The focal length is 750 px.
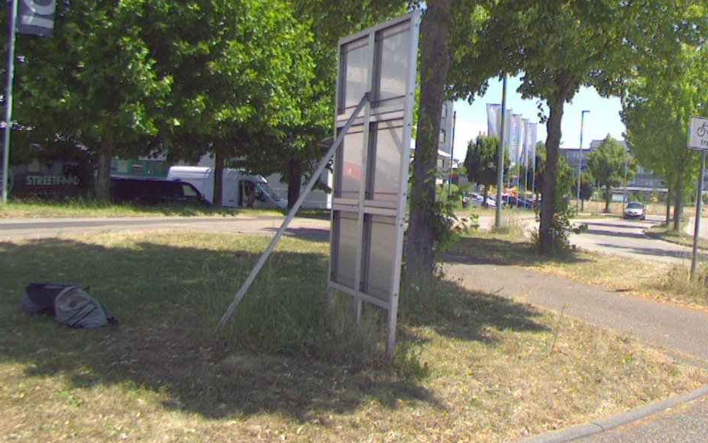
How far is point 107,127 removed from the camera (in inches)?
667

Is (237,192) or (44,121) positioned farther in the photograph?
(237,192)

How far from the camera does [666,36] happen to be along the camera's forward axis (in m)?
13.4

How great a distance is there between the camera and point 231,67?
1796 cm

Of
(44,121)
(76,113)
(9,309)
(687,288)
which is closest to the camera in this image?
(9,309)

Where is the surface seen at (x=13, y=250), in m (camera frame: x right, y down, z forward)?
(-4.22, 0.34, 9.69)

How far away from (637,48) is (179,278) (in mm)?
11789

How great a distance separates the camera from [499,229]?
66.3 feet

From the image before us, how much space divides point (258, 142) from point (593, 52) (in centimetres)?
1082

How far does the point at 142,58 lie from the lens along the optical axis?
16.1 meters

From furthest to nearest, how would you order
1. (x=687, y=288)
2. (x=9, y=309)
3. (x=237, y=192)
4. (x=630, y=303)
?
1. (x=237, y=192)
2. (x=687, y=288)
3. (x=630, y=303)
4. (x=9, y=309)

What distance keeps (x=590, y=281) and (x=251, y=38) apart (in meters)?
12.6

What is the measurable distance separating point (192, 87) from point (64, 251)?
912cm

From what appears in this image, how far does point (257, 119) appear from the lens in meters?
19.4

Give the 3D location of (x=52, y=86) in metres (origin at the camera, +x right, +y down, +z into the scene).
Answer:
(-6.72, -2.92, 17.13)

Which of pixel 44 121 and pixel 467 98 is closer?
pixel 467 98

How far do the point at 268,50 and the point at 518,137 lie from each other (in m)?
45.8

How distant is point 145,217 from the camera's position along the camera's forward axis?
637 inches

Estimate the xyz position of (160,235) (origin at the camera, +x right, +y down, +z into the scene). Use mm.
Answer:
(-3137, 216, 12486)

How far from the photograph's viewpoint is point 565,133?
14.7m

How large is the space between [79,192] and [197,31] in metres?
5.07

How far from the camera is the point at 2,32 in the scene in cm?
1840

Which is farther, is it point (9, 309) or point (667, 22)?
point (667, 22)
